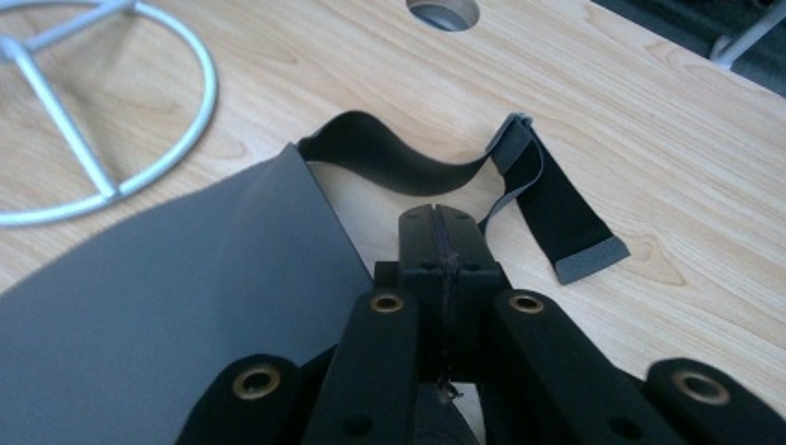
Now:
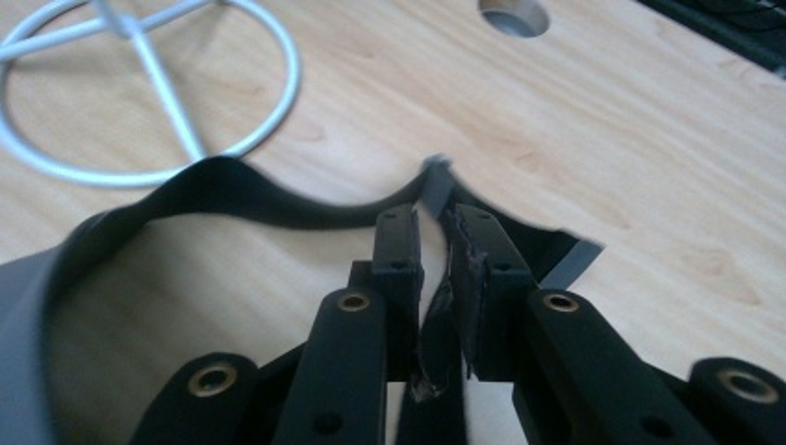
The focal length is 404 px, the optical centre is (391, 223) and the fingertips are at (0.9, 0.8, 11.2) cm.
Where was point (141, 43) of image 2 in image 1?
[26, 66]
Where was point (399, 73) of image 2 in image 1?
[325, 78]
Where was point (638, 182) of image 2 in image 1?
[568, 172]
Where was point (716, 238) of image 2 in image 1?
[645, 223]
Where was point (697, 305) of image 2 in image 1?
[627, 290]
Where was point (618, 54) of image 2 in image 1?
[548, 43]
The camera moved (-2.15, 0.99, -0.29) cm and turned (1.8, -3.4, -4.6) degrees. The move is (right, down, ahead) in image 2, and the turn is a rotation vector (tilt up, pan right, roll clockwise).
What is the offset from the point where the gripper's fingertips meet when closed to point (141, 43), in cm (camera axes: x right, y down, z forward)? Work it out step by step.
In image 1: (26, 66)
Lens distortion: small
Without the rotation = (26, 66) rotated by (-1.8, 3.4, 4.6) degrees = (84, 62)
Parallax in x = 84 - 141 = -57 px
Pixels from centre = 84 - 391 = -307 px
Depth = (focal length * move right - pixels from centre * move ahead) / parallax = (404 * (-2.15) - (-307) * (-0.29)) / (-57) = (-868.6 - 89.03) / (-57) = -957.63 / (-57) = 16.8 cm
Right of the camera ~ -10.5 cm
Down from the camera ~ -7.6 cm
Offset = (right, down, depth) - fingertips = (-10.5, -7.6, 16.8) - (0.9, 0.8, 11.2) = (-11.4, -8.4, 5.6) cm
If I closed now, would that point be between the fingertips? no
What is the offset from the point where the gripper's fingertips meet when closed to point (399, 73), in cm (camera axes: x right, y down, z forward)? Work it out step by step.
In image 1: (325, 78)
Lens distortion: small
Without the rotation = (325, 78) rotated by (-1.8, 3.4, 4.6) degrees = (361, 89)
Parallax in x = 361 - 399 = -38 px
Pixels from centre = 361 - 391 = -30 px
Depth = (focal length * move right - pixels from centre * move ahead) / parallax = (404 * (-2.15) - (-30) * (-0.29)) / (-38) = (-868.6 - 8.7) / (-38) = -877.3 / (-38) = 23.1 cm
Right of the camera = (x - centre x) * depth / focal length = (399 - 391) * 23.1 / 404 = 0.5 cm
Down from the camera = (y - centre y) * depth / focal length = (73 - 223) * 23.1 / 404 = -8.6 cm
Offset = (right, down, depth) - fingertips = (0.5, -8.6, 23.1) - (0.9, 0.8, 11.2) = (-0.4, -9.4, 11.9) cm
If I closed now, would that point be between the fingertips? no
